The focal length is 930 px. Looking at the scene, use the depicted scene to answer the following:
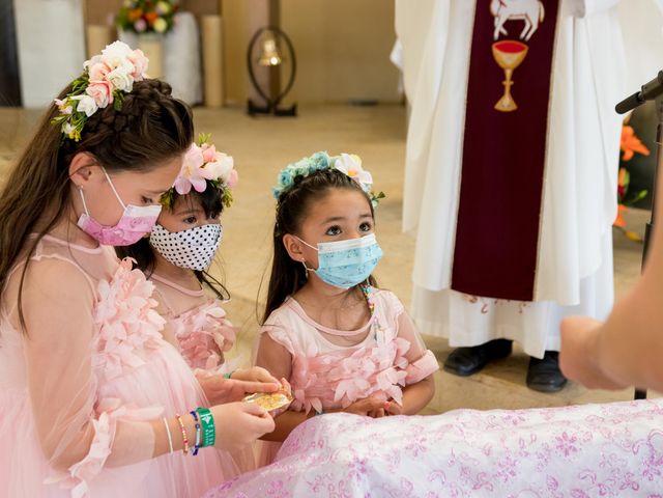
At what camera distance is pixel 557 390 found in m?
3.31

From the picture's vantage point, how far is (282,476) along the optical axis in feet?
5.70

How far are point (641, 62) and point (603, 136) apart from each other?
0.42 meters

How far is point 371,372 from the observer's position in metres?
2.32

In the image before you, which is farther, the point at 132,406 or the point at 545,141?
the point at 545,141

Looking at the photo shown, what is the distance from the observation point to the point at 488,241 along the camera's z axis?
10.9ft

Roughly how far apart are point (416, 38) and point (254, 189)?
2.96 m

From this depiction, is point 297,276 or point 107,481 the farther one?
point 297,276

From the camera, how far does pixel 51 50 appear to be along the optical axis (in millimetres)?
7035

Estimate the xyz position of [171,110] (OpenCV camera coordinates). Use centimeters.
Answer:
(-31, -27, 181)

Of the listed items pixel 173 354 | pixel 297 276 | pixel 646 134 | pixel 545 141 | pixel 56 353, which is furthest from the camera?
pixel 646 134

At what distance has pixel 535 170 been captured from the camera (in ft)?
10.5

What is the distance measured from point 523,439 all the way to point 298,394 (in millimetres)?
670

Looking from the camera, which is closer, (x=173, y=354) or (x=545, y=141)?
(x=173, y=354)

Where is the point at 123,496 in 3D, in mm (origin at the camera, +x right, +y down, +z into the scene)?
(-419, 498, 1873)

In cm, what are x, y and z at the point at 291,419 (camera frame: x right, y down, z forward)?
(-10, 42, 227)

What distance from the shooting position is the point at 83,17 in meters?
7.15

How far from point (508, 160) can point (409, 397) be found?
3.77ft

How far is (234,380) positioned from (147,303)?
0.26m

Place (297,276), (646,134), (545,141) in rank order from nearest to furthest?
(297,276) < (545,141) < (646,134)

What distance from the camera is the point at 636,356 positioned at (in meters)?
0.91

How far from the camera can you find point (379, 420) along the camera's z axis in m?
1.87

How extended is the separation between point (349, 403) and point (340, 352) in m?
0.13
